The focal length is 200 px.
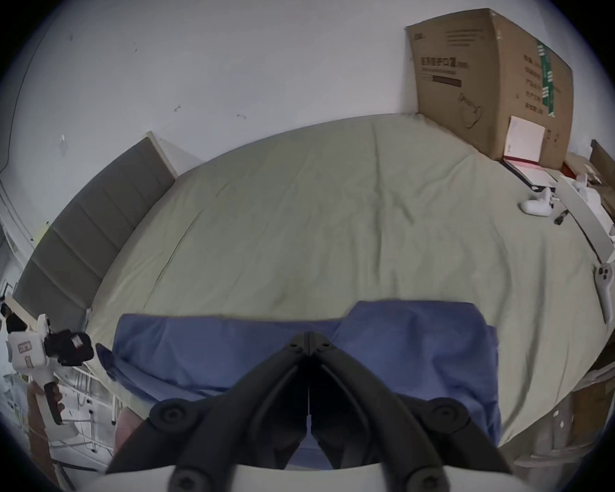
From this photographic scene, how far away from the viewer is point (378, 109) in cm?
81.3

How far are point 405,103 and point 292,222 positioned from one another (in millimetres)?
964

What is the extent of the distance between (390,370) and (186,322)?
0.306 m

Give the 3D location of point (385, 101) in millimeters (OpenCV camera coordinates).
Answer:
(398, -741, 777)

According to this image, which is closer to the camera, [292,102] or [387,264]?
[387,264]

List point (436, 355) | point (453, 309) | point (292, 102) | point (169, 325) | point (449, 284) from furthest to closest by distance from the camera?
point (292, 102) > point (169, 325) > point (449, 284) > point (453, 309) > point (436, 355)

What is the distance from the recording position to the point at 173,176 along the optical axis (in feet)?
3.373

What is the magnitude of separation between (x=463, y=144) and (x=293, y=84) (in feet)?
2.565

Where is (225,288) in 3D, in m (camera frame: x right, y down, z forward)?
(-0.139, 0.071, 0.309)

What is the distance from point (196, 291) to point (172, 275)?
0.370 feet

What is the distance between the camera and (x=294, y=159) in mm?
595

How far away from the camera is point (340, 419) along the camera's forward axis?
57 mm

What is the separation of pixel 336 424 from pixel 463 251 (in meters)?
0.295

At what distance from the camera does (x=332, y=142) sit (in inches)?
24.62

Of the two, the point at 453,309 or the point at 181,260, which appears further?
the point at 181,260

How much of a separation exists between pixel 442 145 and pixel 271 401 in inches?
27.93

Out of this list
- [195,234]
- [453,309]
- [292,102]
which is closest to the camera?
[453,309]

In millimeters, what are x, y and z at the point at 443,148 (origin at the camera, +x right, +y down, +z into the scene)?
(409, -298, 455)

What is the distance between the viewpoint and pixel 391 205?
340mm

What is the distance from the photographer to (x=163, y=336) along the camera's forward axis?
256mm

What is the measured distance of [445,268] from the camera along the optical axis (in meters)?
0.232

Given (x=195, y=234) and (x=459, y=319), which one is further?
(x=195, y=234)

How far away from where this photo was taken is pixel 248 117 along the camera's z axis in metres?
0.864
